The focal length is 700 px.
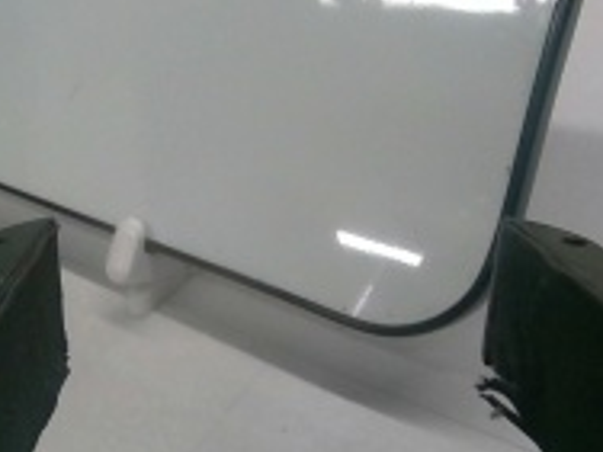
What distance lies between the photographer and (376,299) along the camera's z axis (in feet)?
0.639

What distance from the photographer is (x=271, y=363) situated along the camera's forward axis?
8.85 inches

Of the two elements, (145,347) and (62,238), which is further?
(62,238)

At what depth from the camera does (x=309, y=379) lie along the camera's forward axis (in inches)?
8.59

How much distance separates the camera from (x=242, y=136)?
0.222m

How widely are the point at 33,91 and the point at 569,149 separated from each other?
0.219 metres

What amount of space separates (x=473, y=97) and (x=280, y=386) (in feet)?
0.334

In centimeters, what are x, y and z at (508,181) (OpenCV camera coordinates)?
(5.0, -1.1, 18.0)

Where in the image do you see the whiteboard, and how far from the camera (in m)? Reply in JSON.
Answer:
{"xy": [210, 36], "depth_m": 0.232}

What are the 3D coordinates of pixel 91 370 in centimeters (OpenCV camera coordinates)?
(-7.2, 5.0, 23.3)

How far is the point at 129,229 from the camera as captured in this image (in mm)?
236

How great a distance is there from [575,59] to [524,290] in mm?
284

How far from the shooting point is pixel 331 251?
0.664ft

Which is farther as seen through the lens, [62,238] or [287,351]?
[62,238]

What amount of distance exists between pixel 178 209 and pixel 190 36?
0.196ft

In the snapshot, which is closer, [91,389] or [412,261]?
[412,261]

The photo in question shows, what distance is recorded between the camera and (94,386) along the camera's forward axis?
22.7 centimetres

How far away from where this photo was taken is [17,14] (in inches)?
11.36
